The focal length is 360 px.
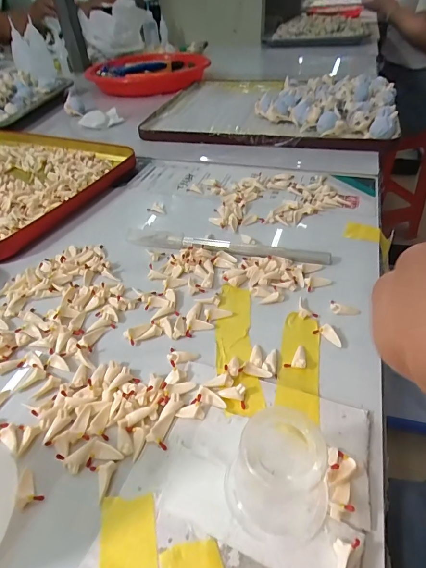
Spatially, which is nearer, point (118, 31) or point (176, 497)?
point (176, 497)

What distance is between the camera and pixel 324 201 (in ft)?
0.980

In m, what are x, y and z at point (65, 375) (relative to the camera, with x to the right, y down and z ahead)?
(-0.078, 0.049, 0.188)

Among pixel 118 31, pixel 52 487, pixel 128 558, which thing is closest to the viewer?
pixel 128 558

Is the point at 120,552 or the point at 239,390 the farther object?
the point at 239,390

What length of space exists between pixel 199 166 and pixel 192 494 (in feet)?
1.025

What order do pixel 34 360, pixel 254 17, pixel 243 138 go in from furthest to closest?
pixel 254 17 → pixel 243 138 → pixel 34 360

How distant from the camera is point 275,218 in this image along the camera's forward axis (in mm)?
285

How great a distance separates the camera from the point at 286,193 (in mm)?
319

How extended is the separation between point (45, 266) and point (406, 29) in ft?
5.138

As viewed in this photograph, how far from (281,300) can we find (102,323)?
0.109 m

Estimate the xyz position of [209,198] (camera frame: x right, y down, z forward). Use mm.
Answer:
(-3, -78, 322)

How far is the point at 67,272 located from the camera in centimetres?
24.8

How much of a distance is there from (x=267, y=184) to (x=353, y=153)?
0.389ft

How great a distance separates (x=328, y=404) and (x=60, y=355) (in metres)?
0.141

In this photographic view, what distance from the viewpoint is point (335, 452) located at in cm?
14.5

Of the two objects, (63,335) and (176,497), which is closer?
(176,497)

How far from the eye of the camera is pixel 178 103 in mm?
517

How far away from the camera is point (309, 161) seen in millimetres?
399

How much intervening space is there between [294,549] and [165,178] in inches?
12.53

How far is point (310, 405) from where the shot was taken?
16.4 cm

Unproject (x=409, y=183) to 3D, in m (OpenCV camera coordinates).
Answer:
(1.055, -0.541, 1.909)

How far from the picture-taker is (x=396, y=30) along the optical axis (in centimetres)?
124.3
